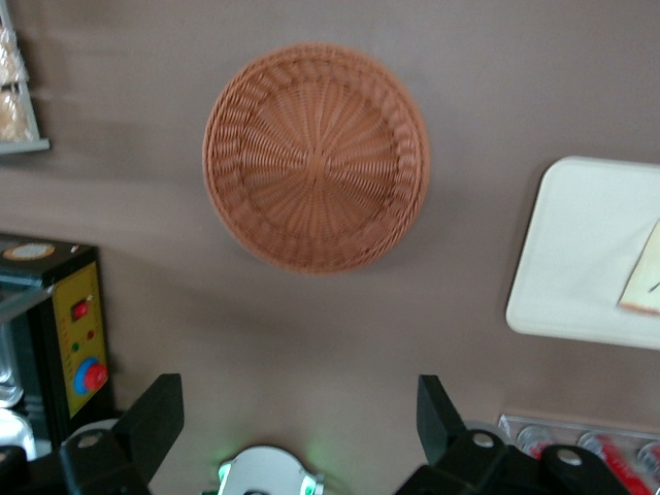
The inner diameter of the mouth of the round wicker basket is 27.6 cm.
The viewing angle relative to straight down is 20 degrees.
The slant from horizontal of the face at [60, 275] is 88 degrees.
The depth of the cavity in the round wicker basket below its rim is 4.7 cm.
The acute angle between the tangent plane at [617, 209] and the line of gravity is 90 degrees.
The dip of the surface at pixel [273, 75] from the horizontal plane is 55 degrees.
